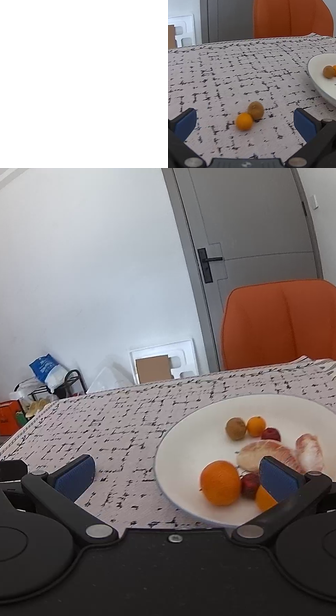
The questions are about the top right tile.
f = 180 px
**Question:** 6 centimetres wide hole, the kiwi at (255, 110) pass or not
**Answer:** yes

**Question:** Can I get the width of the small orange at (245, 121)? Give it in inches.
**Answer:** 1

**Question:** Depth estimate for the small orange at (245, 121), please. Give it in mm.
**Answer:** 240

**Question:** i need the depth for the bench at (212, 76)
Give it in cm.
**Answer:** 36

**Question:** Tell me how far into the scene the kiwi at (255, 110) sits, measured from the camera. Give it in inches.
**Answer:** 10

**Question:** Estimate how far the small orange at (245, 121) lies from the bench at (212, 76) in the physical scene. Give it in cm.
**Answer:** 15

